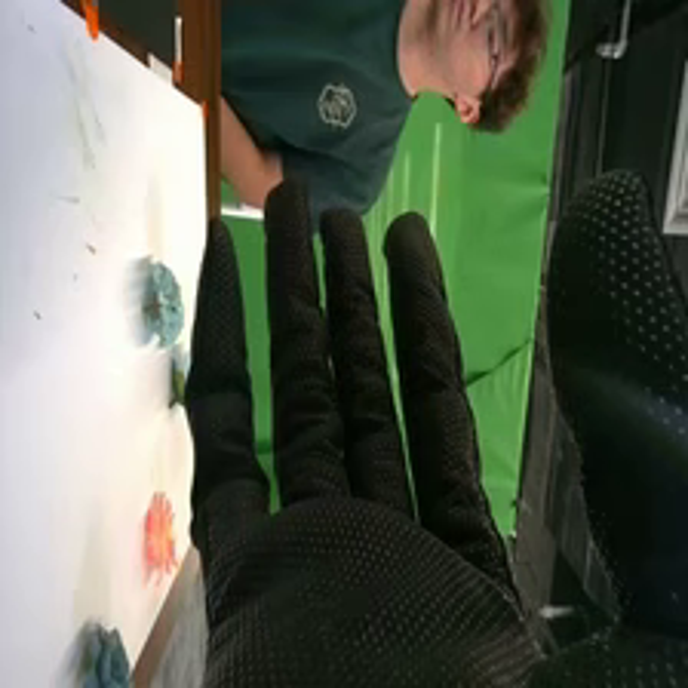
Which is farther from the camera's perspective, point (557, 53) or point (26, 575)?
point (557, 53)

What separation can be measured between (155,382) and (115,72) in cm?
15.0

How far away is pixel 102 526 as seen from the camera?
0.25 meters

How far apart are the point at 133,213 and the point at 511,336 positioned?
4.751 feet

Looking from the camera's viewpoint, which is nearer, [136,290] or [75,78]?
[75,78]

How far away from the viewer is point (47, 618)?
0.21 metres

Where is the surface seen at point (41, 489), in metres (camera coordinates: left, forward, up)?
(0.178, 0.200, -0.049)

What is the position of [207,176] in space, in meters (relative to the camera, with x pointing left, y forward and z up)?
(0.176, 0.436, 0.117)

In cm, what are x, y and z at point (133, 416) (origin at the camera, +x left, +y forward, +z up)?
(18.0, 29.0, -3.5)

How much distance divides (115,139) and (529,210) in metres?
1.49

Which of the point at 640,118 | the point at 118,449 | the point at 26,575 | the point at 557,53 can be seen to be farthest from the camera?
the point at 640,118

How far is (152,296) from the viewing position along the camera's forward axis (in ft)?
1.03

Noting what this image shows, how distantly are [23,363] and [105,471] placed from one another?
0.08 meters

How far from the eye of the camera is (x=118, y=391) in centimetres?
26.8

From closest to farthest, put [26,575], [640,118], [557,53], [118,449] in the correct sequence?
[26,575] < [118,449] < [557,53] < [640,118]

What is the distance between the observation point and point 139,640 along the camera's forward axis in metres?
0.31

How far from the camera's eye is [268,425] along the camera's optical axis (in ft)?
4.66

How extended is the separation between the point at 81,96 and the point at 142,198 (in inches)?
2.87

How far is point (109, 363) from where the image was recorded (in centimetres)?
25.6

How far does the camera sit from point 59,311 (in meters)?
0.21

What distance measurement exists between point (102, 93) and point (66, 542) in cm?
17.2

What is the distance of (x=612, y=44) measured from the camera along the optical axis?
2038mm

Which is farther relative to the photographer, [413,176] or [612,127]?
[612,127]
